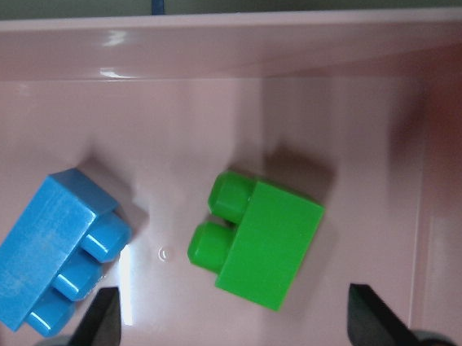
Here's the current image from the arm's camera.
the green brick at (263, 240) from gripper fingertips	4.6 centimetres
